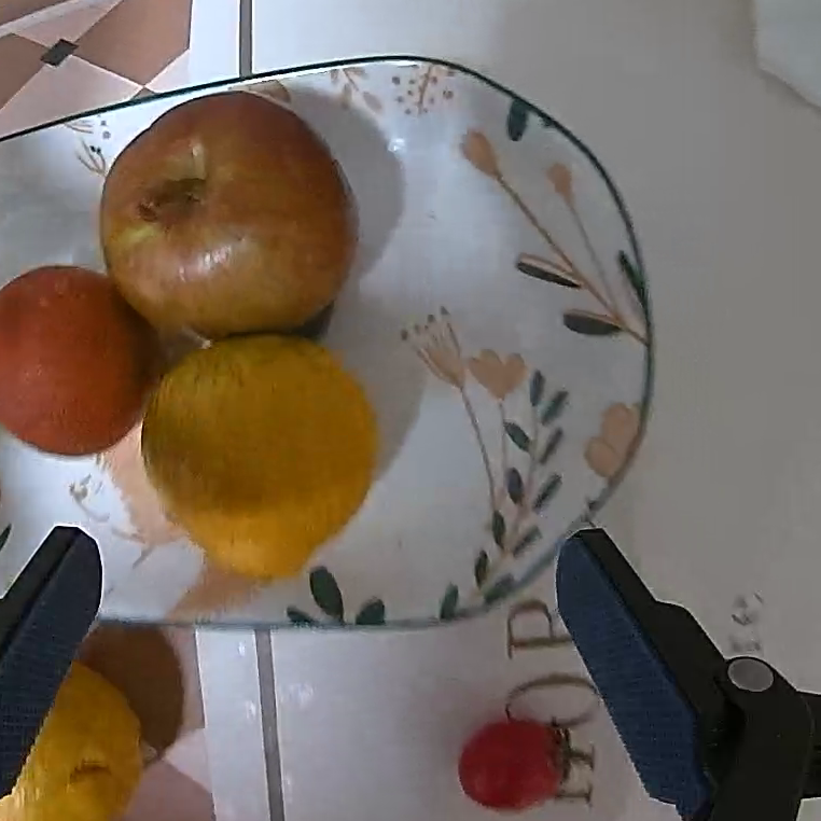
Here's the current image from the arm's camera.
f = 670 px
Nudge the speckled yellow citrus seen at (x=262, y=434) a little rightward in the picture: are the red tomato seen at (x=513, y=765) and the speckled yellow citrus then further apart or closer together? Closer together
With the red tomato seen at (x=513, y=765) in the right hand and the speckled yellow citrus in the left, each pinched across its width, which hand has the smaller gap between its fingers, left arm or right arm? Right arm
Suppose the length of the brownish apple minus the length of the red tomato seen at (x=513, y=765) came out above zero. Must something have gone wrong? No
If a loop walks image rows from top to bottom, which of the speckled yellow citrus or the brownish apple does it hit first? The brownish apple
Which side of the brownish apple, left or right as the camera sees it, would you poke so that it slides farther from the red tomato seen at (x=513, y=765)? Right
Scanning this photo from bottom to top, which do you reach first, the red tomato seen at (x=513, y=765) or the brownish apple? The red tomato
